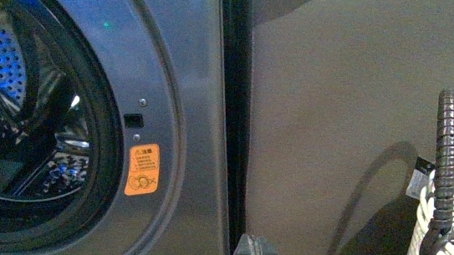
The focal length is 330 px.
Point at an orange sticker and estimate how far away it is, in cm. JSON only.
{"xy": [142, 170], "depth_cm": 35.6}
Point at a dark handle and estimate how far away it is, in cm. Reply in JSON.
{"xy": [446, 173], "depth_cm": 22.2}
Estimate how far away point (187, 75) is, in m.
0.301
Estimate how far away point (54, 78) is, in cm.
79.9
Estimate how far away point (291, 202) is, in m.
0.403
